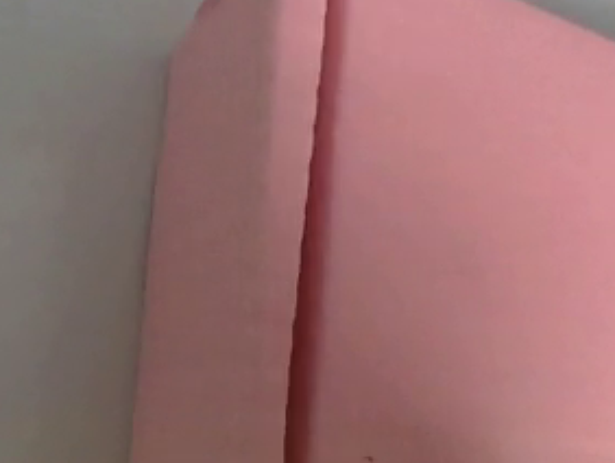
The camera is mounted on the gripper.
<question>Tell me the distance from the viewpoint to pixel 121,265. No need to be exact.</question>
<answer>Approx. 12 cm.</answer>
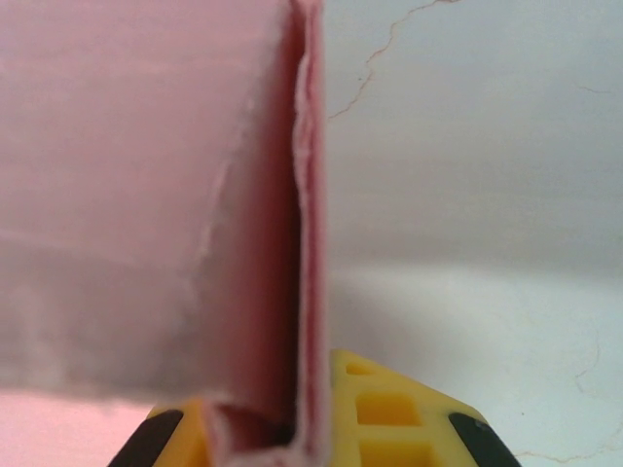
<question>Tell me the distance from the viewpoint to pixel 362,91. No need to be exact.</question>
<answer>Approx. 19 cm.</answer>
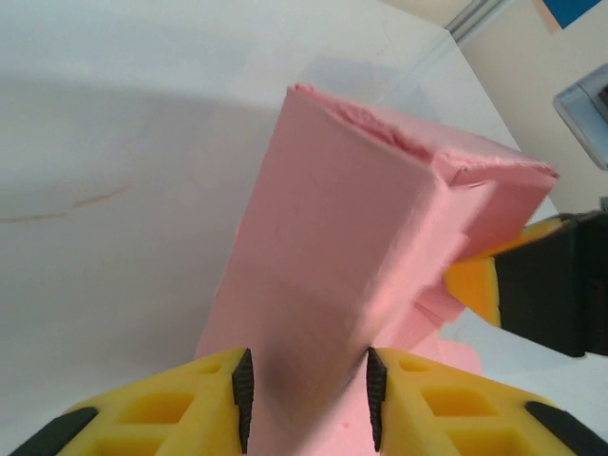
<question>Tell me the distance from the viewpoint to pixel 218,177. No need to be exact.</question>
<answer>Approx. 24 cm.</answer>
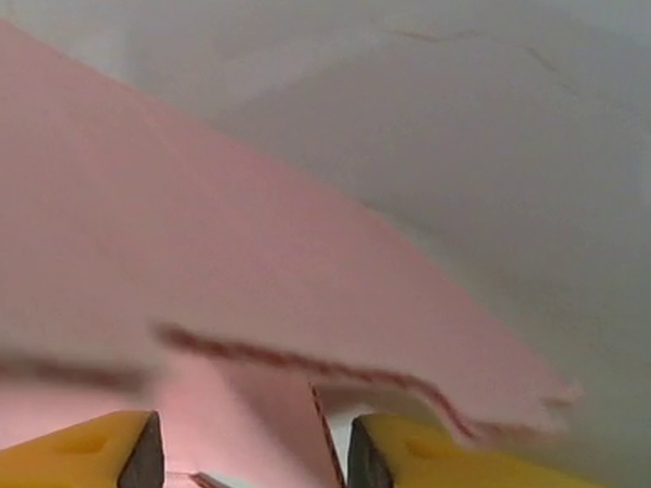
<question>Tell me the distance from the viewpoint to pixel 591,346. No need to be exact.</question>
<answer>Approx. 8 cm.</answer>
